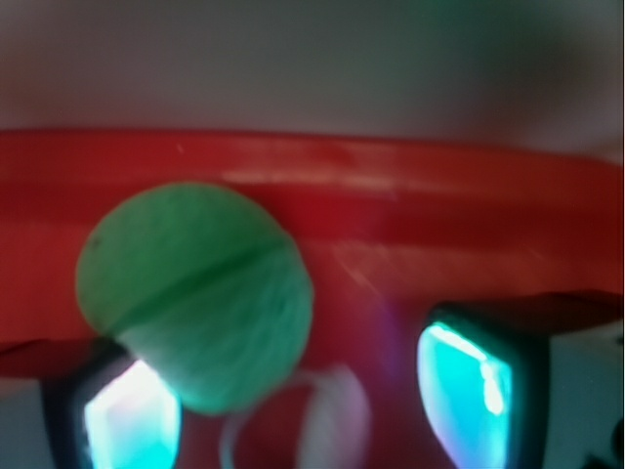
The camera's distance to the surface at <428, 277> comes out to 3 inches.
From the look of it, the surface at <335, 326> is 3 inches from the camera.
The real-world distance between the surface at <341, 334> and the surface at <449, 295> is approximately 1 inch.
The surface at <382, 267> has a depth from the camera of 3 inches.
